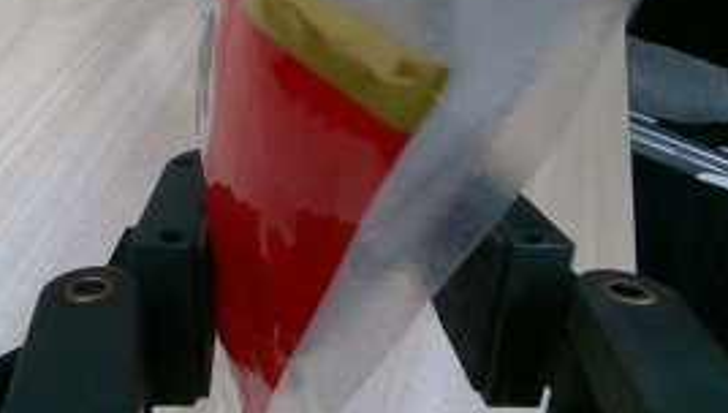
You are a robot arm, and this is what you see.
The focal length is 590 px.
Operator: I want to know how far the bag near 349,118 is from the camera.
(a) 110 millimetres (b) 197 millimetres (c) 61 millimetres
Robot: (c) 61 millimetres
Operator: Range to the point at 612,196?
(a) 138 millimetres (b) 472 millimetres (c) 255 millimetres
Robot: (c) 255 millimetres
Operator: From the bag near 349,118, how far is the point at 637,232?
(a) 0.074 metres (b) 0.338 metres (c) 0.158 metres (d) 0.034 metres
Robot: (b) 0.338 metres
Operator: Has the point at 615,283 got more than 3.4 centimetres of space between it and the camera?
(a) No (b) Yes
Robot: (b) Yes
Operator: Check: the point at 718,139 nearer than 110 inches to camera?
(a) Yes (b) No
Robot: (a) Yes
